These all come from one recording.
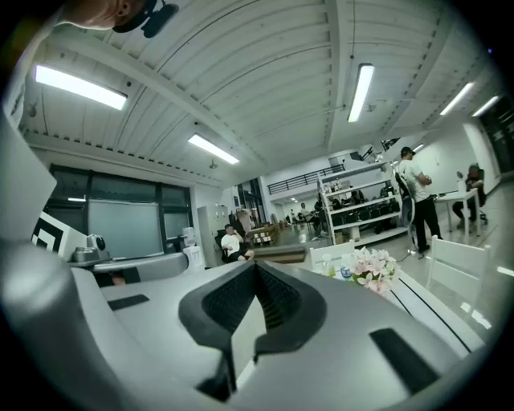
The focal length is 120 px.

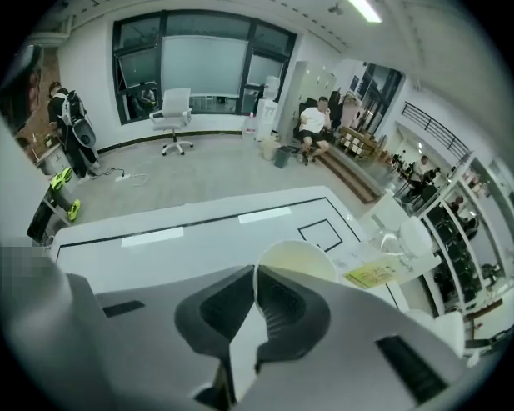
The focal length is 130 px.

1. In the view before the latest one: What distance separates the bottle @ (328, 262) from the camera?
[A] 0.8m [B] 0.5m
[B] 0.5m
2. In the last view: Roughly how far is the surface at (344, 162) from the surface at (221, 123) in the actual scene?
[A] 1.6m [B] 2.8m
[B] 2.8m
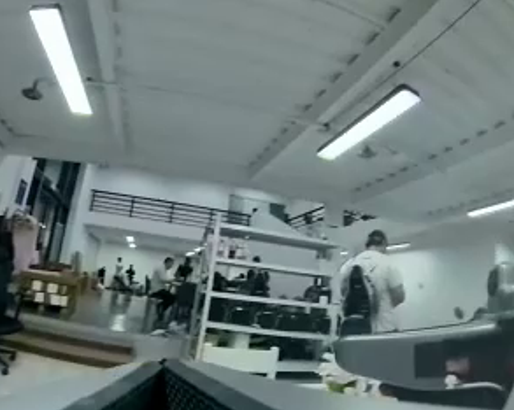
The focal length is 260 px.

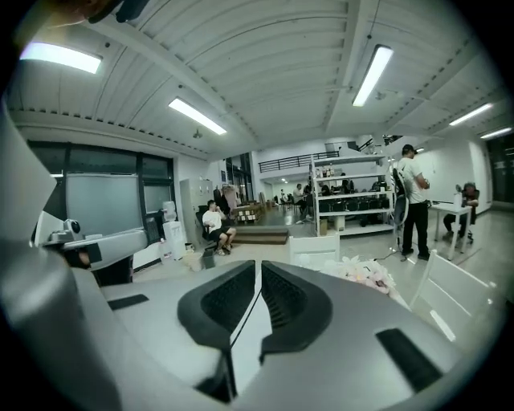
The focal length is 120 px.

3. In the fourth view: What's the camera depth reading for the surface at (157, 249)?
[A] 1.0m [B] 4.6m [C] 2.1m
[C] 2.1m
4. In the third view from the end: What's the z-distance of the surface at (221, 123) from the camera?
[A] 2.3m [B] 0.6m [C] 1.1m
[A] 2.3m
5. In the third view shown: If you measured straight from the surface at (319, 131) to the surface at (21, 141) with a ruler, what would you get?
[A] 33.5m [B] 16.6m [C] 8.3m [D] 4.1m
[D] 4.1m
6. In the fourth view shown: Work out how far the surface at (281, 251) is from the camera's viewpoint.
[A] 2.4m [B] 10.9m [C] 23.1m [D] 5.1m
[A] 2.4m
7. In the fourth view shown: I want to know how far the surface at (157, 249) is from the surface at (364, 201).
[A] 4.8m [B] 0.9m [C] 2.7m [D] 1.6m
[A] 4.8m
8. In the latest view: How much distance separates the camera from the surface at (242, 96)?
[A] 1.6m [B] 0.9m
[A] 1.6m
